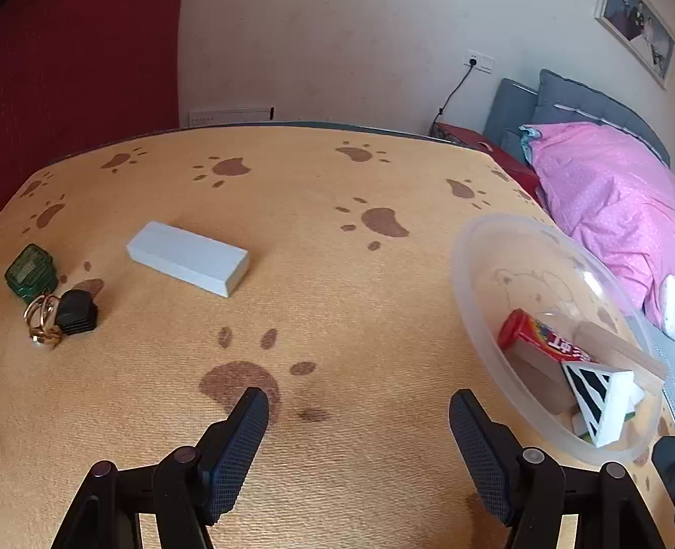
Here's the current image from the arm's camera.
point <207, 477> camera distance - 6.2 cm
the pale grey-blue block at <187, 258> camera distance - 18.4 cm
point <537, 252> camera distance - 26.7 cm
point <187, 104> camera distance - 119.2 cm
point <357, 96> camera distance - 131.1 cm
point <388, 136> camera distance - 42.5 cm
